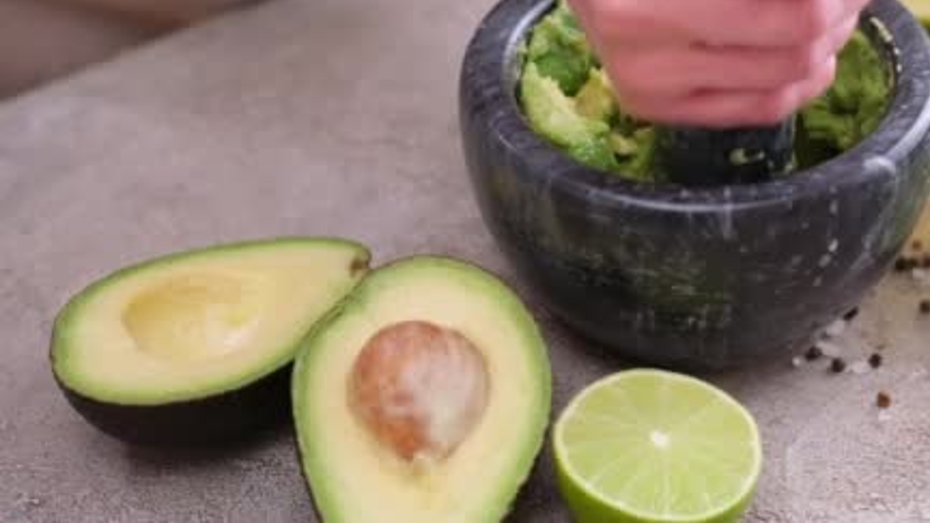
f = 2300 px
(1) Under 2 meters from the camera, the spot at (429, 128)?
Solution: Yes
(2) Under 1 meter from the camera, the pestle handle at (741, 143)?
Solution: Yes
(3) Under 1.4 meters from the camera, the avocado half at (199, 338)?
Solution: Yes
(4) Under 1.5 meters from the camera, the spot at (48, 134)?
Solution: Yes
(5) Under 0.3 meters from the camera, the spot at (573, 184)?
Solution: No
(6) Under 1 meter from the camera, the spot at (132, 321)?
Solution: Yes
